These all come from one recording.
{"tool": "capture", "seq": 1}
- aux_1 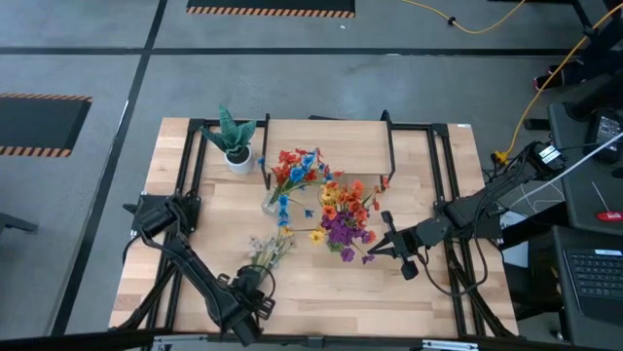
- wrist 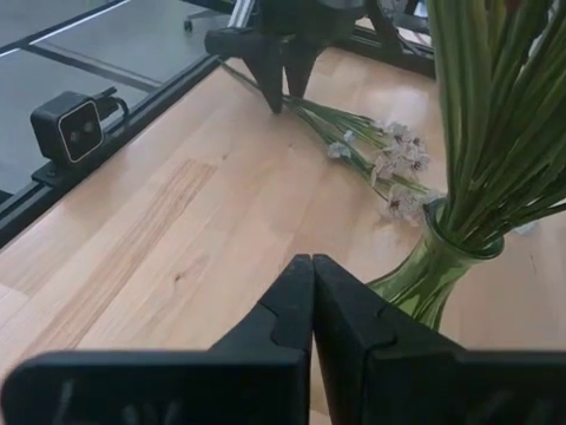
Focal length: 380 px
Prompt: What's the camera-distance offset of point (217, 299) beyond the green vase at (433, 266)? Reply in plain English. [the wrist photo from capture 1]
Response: 3.4 inches farther.

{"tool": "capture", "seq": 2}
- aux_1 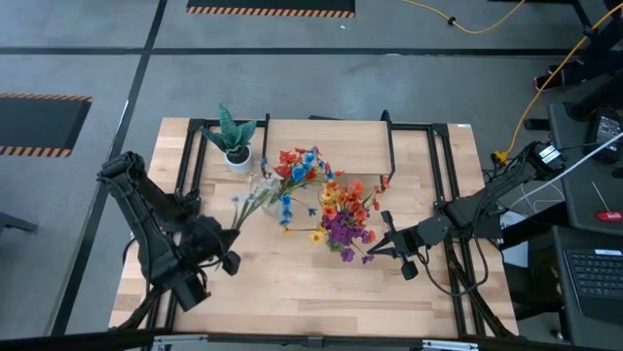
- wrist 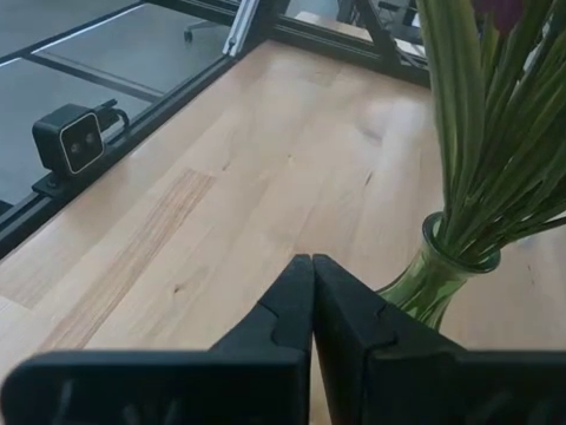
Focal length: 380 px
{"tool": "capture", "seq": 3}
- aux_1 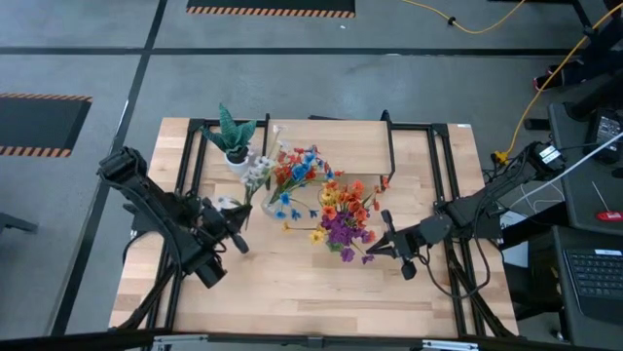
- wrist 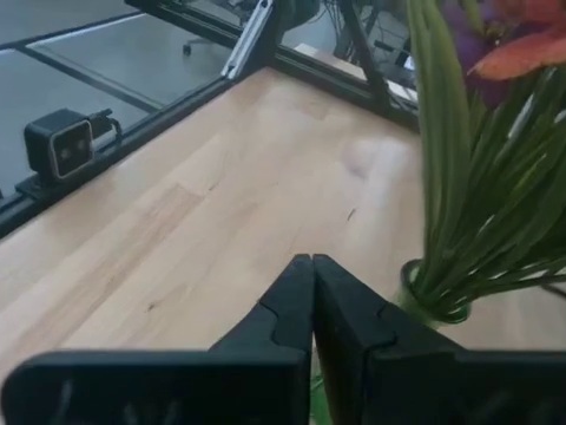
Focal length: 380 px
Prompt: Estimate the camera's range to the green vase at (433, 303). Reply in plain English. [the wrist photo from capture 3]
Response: Roughly 6.6 inches from the viewpoint.

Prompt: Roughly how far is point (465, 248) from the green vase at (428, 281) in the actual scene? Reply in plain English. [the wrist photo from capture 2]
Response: 1.2 inches

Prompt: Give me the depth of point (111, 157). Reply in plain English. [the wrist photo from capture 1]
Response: Somewhere near 13.6 inches.

